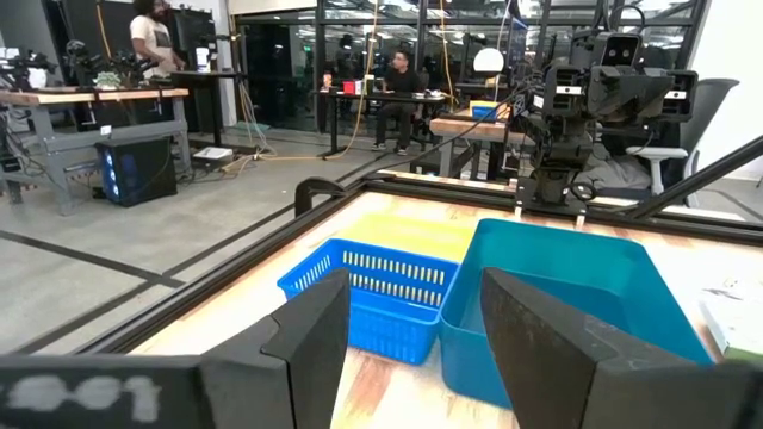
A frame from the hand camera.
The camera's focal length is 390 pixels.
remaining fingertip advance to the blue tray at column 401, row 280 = 28.7 centimetres
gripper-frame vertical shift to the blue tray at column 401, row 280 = down: 15.8 centimetres
